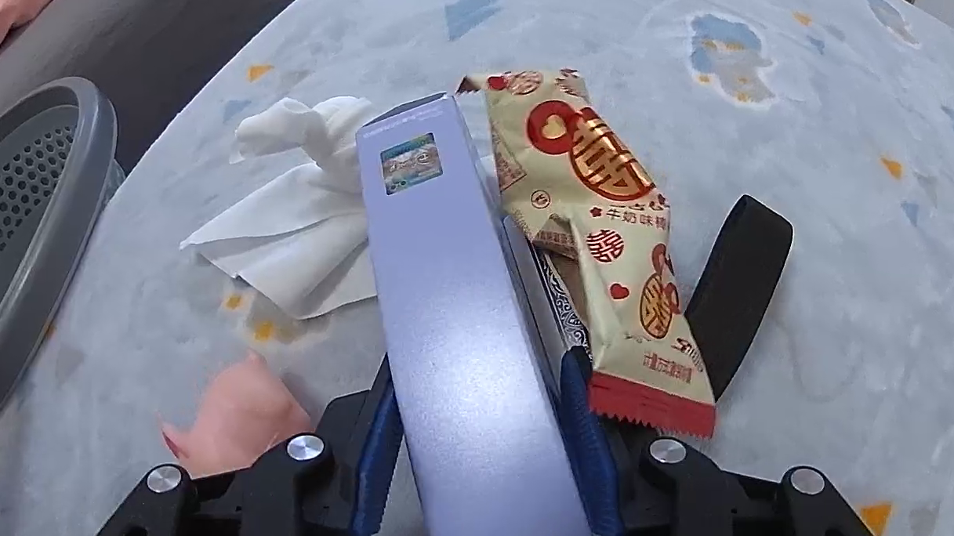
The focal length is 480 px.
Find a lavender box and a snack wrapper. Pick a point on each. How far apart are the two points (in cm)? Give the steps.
Lavender box: at (477, 340), depth ≈ 10.0 cm
Snack wrapper: at (596, 223), depth ≈ 11.5 cm
Difference across the image ≈ 3.8 cm
Depth difference = 11.5 - 10.0 = 1.5 cm
Distance = √(difference across the image² + depth difference²) = √(3.8² + 1.5²) = 4.1 cm
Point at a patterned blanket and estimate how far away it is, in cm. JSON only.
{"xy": [799, 104], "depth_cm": 20.5}
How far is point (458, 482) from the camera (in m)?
0.085
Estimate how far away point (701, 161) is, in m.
0.185
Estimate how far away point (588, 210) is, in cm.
11.8
